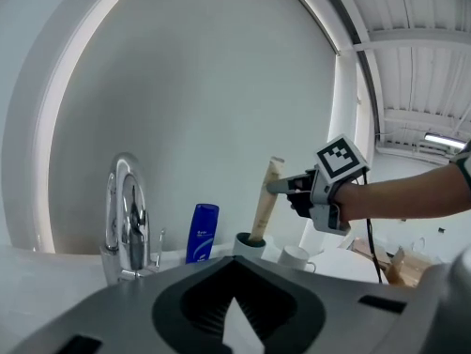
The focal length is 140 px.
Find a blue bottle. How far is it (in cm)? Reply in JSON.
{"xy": [204, 234], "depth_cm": 26.6}
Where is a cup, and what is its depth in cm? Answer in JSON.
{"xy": [249, 249], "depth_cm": 31.1}
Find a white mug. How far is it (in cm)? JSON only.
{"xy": [298, 256], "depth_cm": 36.3}
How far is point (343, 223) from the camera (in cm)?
21.4
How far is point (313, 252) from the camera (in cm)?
103.7
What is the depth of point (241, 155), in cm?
53.4
